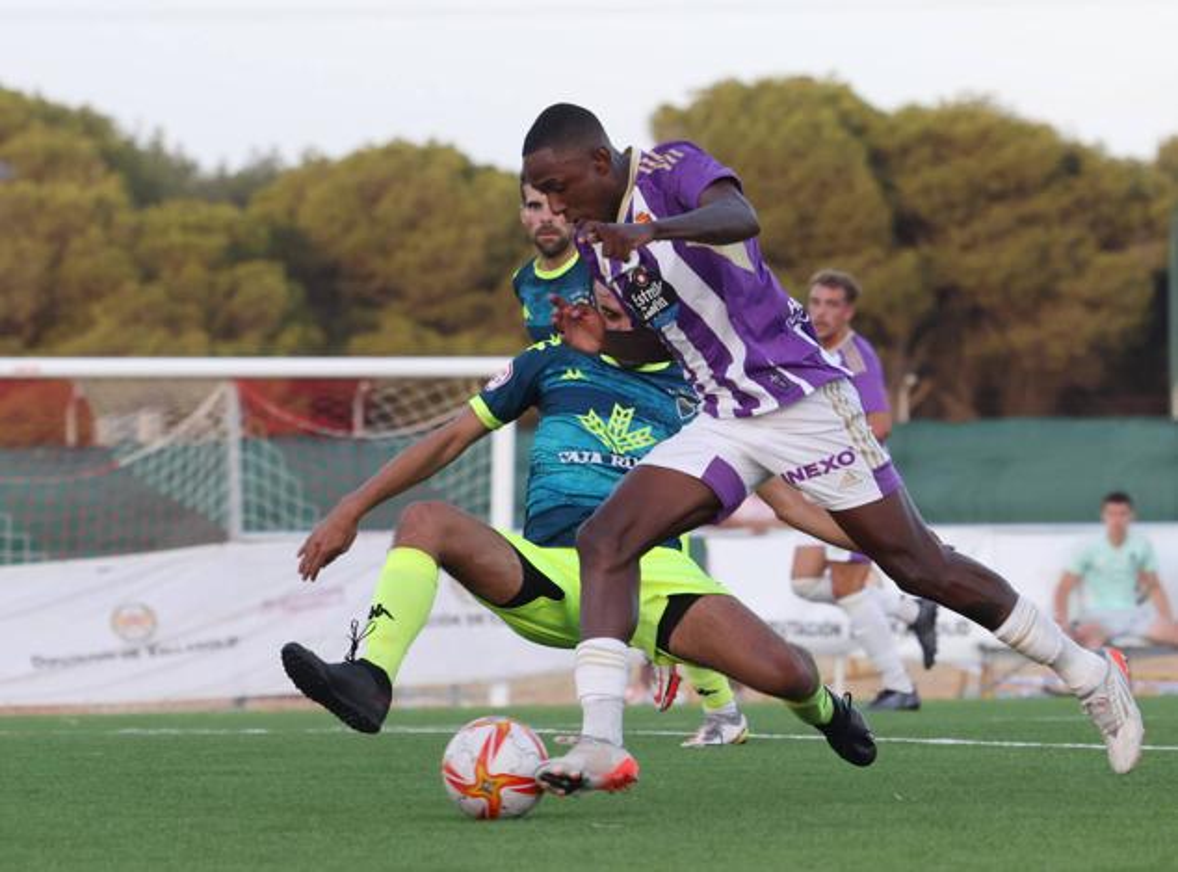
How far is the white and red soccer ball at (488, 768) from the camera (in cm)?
1203.2
